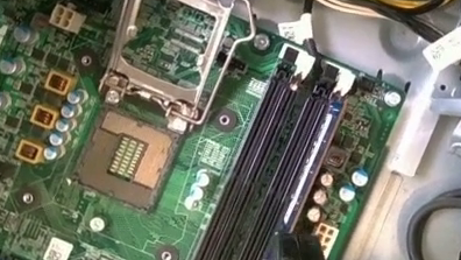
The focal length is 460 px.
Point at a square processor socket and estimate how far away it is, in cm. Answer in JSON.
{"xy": [127, 159], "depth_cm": 23.1}
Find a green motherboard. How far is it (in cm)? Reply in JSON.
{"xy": [77, 189], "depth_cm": 23.1}
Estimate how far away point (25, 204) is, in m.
0.23
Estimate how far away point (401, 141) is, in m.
0.24
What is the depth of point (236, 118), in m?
0.23
